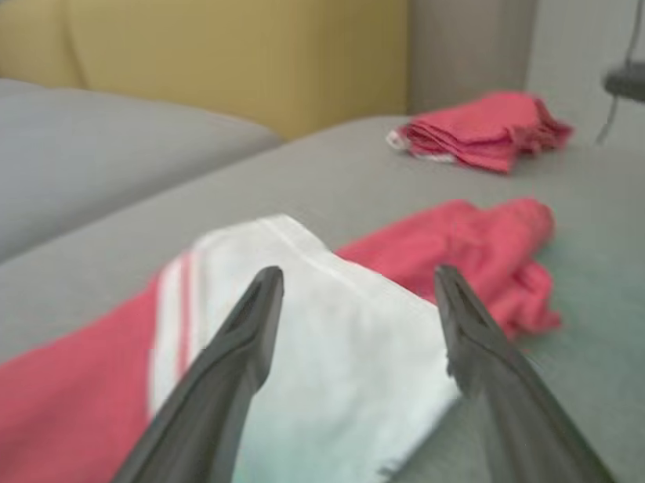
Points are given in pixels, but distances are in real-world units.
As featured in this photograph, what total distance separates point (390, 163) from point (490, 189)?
105 mm

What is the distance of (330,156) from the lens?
16.49 inches

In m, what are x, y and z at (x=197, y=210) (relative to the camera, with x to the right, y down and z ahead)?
(-0.105, -0.026, 0.331)

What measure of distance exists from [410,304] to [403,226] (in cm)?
7.9

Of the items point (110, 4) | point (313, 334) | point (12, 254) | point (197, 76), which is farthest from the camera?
point (110, 4)

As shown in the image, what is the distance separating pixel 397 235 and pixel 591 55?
92.6 centimetres

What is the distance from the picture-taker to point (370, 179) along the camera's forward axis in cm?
35.2

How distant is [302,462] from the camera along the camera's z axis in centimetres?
14.1

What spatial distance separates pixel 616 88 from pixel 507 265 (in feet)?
0.357

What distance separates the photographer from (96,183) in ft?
1.691

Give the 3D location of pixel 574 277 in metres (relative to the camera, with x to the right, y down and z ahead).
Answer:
(0.160, 0.023, 0.228)

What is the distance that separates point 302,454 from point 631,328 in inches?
7.50

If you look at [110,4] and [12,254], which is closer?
[12,254]

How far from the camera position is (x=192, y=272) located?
0.179 metres

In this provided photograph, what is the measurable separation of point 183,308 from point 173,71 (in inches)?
37.18

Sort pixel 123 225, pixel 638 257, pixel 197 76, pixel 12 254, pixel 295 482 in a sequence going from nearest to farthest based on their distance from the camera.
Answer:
pixel 295 482, pixel 638 257, pixel 123 225, pixel 12 254, pixel 197 76

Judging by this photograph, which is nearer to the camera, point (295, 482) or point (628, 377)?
point (295, 482)

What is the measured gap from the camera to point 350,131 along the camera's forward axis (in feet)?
1.748

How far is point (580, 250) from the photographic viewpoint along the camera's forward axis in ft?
0.826

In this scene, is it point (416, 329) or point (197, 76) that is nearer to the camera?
point (416, 329)

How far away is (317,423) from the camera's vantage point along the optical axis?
149 millimetres

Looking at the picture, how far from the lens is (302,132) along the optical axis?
0.739 meters

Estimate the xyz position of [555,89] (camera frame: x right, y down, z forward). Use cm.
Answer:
(57.9, -38.1, 89.9)
